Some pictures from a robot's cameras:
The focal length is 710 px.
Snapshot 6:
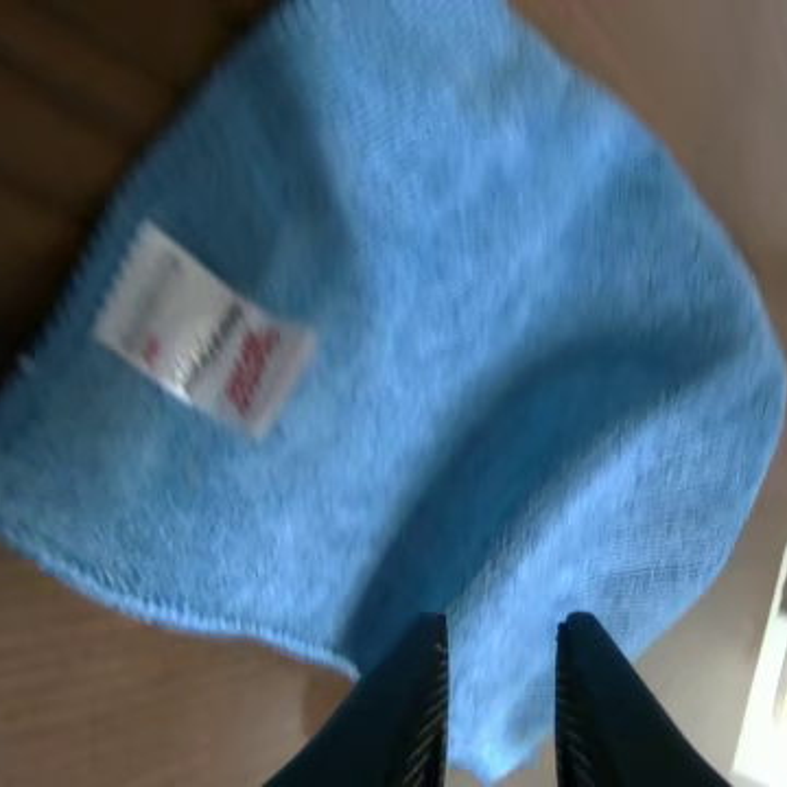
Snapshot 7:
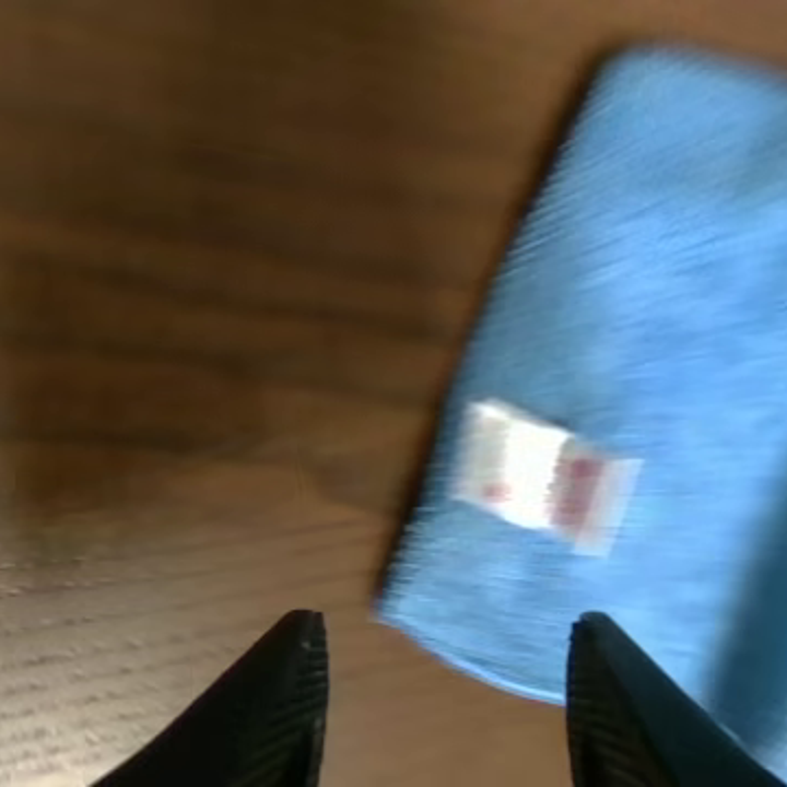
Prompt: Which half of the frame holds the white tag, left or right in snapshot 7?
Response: Right

